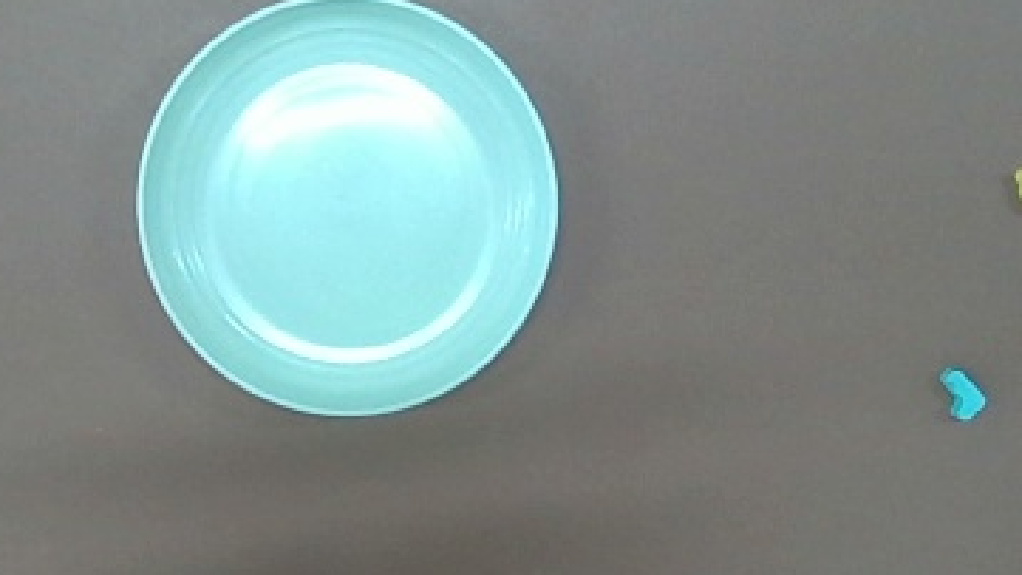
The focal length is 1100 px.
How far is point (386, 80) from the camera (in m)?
0.524
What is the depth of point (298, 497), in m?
0.561
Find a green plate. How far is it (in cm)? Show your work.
Position in the image: (349, 211)
Edges: (140, 203), (556, 203)
Span in pixels = 556 - 140 = 416 px
Real span ≈ 19.5 cm
Distance from the camera = focal length × real span / span in pixels = 1100 × 19.5 / 416 = 51.6 cm
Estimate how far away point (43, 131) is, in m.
0.532
